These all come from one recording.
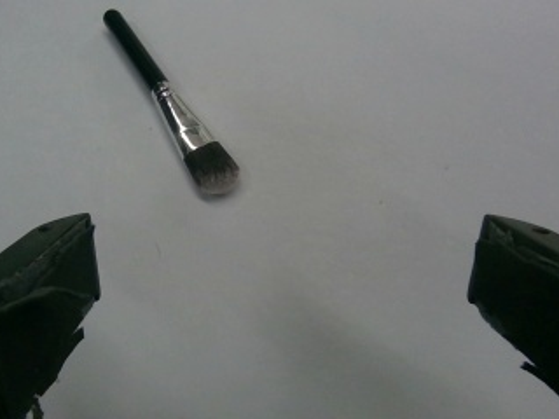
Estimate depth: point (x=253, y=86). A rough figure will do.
203 mm.

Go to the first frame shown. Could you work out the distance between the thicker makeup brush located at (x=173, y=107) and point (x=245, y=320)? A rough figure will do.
109 mm.

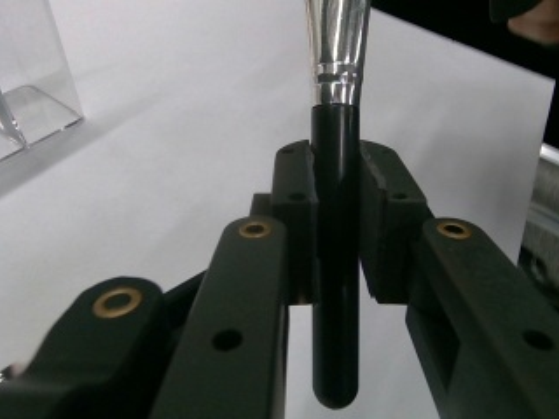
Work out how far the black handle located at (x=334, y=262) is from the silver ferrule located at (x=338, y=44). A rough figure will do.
54 mm.

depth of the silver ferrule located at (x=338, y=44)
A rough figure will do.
89 mm.

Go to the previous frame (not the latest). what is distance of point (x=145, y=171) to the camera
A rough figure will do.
176 mm.

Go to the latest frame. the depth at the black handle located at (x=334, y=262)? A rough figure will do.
97 mm.

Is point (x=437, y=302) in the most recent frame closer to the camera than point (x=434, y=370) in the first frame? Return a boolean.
True

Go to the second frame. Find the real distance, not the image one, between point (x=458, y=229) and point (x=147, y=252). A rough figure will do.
172 mm.

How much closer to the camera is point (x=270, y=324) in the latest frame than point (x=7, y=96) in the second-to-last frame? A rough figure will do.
143 mm.

